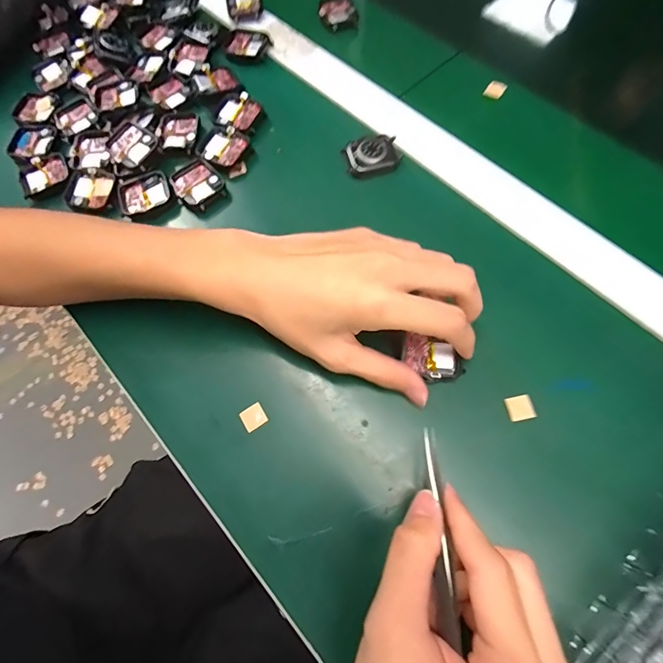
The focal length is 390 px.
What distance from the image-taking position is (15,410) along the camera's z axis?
106.2cm

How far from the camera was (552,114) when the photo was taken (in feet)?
2.459

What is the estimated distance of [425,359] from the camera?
269mm

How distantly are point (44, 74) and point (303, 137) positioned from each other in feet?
0.939

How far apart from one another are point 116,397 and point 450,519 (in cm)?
106.8

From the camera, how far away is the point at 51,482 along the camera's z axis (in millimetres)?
976

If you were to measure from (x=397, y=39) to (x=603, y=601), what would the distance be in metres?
0.987

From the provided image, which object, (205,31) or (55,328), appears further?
(55,328)

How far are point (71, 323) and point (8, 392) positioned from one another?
0.779 feet

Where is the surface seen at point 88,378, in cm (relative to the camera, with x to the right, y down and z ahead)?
(-66.2, 12.9, 107.0)

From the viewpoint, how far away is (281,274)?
241 millimetres

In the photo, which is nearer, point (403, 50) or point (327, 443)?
point (327, 443)

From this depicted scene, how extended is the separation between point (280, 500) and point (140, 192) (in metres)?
0.278

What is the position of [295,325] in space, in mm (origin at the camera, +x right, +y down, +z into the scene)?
(-23, -3, 246)

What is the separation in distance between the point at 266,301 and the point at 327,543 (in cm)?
15.4

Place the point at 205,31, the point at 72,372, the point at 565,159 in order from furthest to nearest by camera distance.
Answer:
the point at 72,372, the point at 565,159, the point at 205,31

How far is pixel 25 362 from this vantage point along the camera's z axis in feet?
3.651

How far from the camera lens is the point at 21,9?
39.4cm

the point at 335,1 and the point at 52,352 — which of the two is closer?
the point at 335,1

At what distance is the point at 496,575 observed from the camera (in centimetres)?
17.4

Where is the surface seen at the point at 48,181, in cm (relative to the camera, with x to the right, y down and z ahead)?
(-25.4, -13.5, 35.2)

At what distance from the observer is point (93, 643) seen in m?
0.321

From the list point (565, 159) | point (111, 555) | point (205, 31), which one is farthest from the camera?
point (565, 159)
